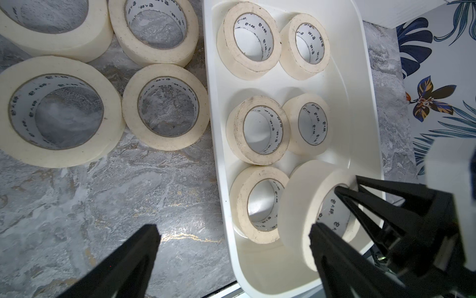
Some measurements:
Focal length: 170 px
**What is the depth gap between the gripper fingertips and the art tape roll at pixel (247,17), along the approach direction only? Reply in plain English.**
The remaining forward travel before the fingers are even with the art tape roll at pixel (247,17) is 29.1 cm.

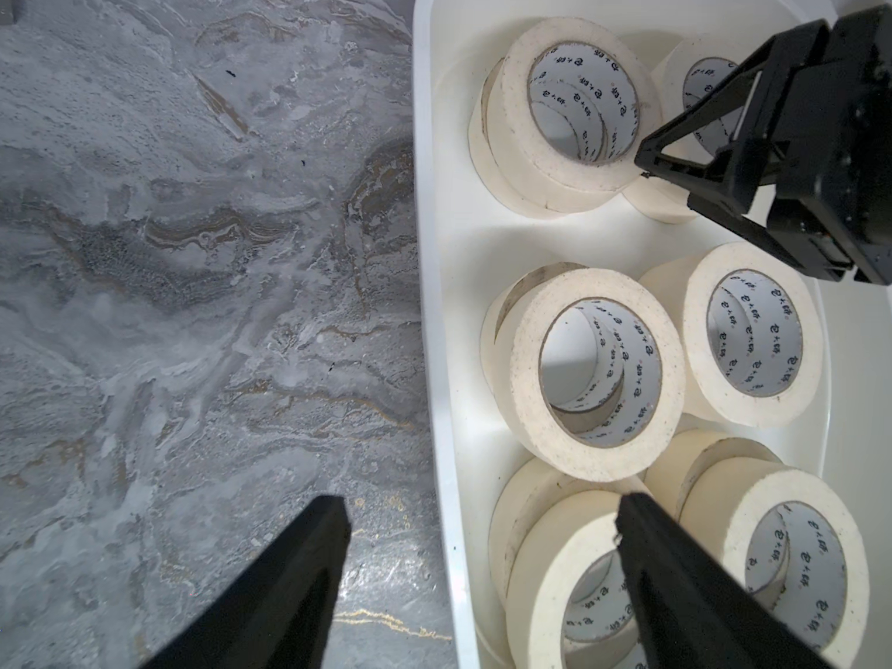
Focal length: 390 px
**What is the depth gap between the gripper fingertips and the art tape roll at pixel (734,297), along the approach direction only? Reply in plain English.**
The remaining forward travel before the fingers are even with the art tape roll at pixel (734,297) is 20.5 cm.

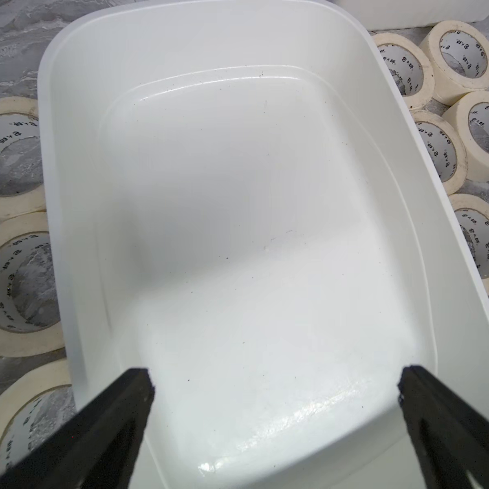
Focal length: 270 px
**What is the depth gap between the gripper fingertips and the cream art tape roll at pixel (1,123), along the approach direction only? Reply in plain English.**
The remaining forward travel before the fingers are even with the cream art tape roll at pixel (1,123) is 21.7 cm.

